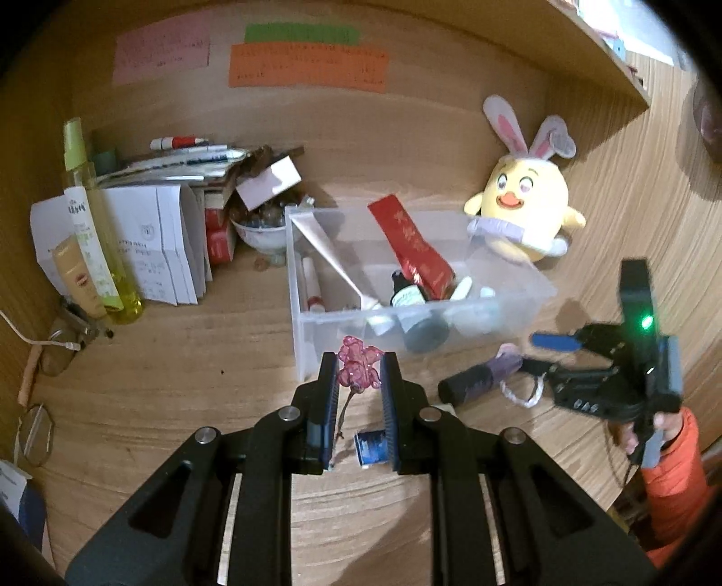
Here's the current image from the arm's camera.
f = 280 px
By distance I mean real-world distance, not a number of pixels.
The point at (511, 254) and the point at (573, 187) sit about 9 in from each other.
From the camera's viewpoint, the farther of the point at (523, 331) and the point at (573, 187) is the point at (573, 187).
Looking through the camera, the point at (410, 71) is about 12 in away.
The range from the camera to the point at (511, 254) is 12 in.
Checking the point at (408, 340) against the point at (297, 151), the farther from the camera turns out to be the point at (297, 151).
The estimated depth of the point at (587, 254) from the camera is 14 in.
